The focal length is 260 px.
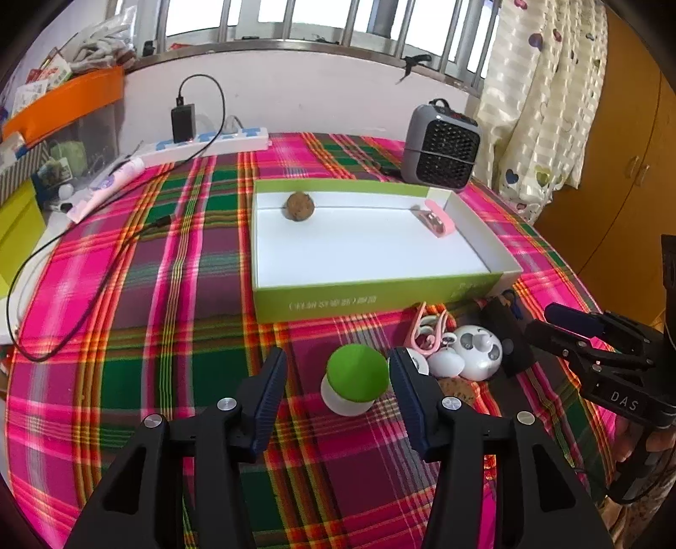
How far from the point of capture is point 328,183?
0.254 m

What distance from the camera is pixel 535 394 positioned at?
0.515 feet

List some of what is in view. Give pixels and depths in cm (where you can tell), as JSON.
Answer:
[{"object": "green-walled box", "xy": [380, 295], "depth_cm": 17.3}, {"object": "brown ball", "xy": [300, 206], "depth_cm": 23.7}, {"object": "power strip", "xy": [199, 142], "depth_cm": 33.5}, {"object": "green-capped white knob", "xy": [358, 376], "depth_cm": 12.5}, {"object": "cable", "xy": [107, 276]}]

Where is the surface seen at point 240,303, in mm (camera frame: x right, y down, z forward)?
(-70, 12, 178)

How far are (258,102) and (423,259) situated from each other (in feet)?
1.646

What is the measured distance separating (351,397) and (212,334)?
101mm

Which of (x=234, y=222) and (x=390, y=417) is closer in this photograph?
(x=390, y=417)

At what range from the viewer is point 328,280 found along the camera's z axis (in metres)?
0.205

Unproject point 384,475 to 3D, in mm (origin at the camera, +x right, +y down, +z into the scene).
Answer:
(26, 104, 115)

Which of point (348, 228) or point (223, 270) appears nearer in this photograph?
point (223, 270)

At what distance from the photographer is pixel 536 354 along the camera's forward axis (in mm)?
185

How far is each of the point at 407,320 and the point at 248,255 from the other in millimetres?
139

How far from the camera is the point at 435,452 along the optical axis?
0.208ft

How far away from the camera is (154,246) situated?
0.202m

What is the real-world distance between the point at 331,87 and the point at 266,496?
675 mm

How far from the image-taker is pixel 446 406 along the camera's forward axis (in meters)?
0.074

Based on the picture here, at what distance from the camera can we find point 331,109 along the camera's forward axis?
0.509 m

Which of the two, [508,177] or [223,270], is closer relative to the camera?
[223,270]
